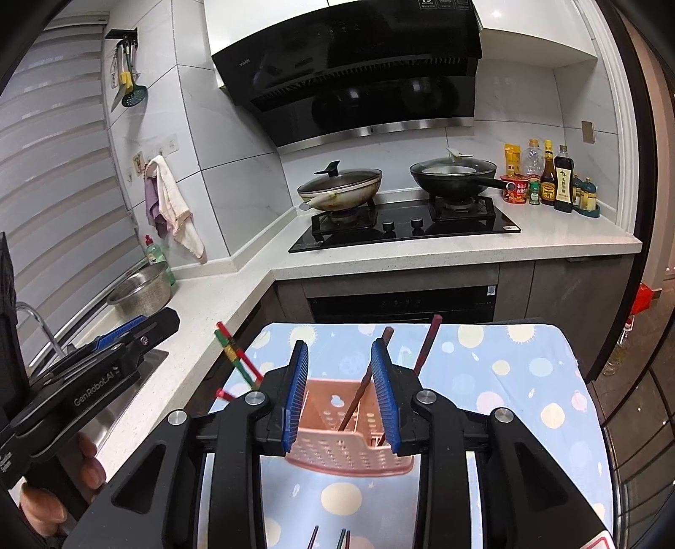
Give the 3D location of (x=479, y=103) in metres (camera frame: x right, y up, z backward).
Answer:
(0.618, 0.791, -0.821)

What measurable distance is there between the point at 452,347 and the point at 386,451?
26.4cm

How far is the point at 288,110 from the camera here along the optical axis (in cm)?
88.1

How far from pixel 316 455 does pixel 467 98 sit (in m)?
1.168

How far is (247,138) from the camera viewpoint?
0.897 meters

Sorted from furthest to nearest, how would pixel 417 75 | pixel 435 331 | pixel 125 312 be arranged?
pixel 417 75 > pixel 125 312 > pixel 435 331

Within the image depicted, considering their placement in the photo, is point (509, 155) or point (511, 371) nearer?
point (511, 371)

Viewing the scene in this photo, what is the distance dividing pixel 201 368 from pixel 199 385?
1.50 inches

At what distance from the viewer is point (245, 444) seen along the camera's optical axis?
0.058 metres

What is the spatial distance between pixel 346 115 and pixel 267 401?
3.617 feet

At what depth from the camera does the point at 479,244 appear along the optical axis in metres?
0.635

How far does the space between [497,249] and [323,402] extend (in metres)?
0.578

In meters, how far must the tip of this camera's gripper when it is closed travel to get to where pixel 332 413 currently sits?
0.219

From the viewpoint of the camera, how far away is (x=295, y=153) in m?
1.135

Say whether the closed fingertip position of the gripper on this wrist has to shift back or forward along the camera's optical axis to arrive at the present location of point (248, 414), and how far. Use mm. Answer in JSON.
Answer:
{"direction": "back", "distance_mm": 60}

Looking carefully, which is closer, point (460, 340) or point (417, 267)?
point (460, 340)

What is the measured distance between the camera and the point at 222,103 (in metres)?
0.719

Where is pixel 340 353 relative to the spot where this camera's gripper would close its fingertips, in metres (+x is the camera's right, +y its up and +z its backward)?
(0.002, -0.095, -0.358)

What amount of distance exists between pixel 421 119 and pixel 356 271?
0.717 m

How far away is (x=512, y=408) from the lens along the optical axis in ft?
0.988

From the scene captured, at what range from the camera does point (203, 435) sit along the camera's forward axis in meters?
0.065

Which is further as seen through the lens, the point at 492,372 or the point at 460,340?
the point at 460,340

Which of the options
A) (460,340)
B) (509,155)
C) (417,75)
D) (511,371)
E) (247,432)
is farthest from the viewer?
(509,155)

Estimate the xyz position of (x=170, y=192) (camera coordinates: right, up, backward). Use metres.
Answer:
(-0.541, 0.294, -0.676)

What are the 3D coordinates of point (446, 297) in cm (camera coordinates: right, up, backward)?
(31.3, -4.1, -72.2)

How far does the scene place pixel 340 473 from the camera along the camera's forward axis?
28.6cm

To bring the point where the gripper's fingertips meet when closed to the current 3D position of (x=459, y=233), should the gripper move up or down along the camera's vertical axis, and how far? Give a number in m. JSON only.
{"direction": "up", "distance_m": 0.187}
